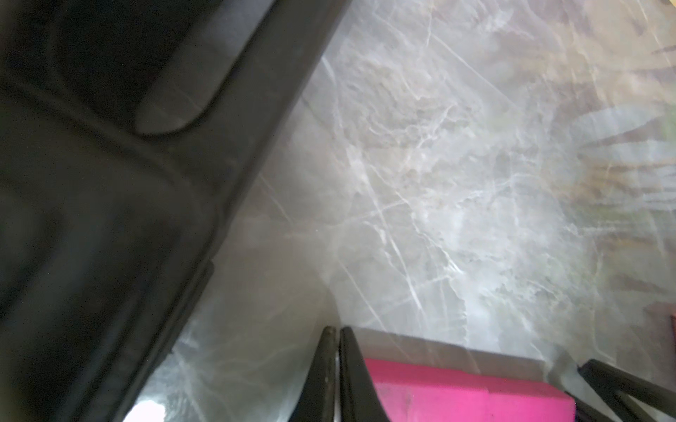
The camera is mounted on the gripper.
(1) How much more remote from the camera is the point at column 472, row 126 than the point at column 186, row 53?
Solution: 41 mm
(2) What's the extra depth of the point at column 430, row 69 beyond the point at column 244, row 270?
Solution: 33 mm
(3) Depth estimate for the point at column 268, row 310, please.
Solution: 92 mm
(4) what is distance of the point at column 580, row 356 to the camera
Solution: 145 mm
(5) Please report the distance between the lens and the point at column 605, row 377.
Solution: 130 mm
